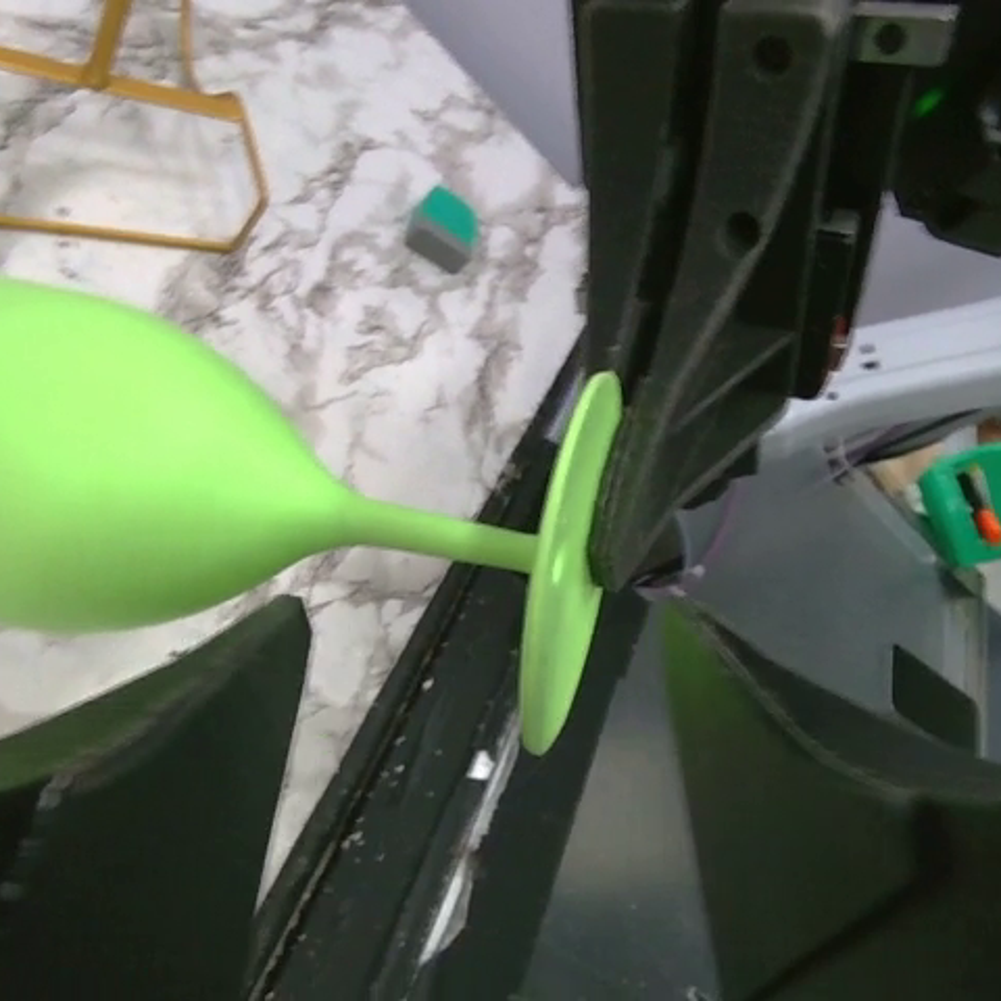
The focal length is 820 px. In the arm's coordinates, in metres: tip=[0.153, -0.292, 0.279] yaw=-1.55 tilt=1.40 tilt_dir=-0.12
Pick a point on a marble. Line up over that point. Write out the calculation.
Marble: pixel (411, 370)
Going straight down, the gripper lands at: (115, 793)
Gap right in the image ≈ 0.120 m
Gap up in the image ≈ 0.267 m
Image right, in the arm's axes = (cos(yaw), sin(yaw)) = (cos(-1.55), sin(-1.55)) = (0.021, -1.000)
Image up, in the arm's axes = (-sin(yaw), cos(yaw)) = (1.000, 0.021)
Move = gap right × image right + gap up × image up = 0.120 × (0.021, -1.000) + 0.267 × (1.000, 0.021) = (0.270, -0.114) m
New position = tip + move = (0.153, -0.292) + (0.270, -0.114) = (0.423, -0.406) m
Length of the move = √(0.270² + (-0.114)²) = 0.293 m
Lined up already (within 0.02 m)? 0.293 ≥ 0.02, so no
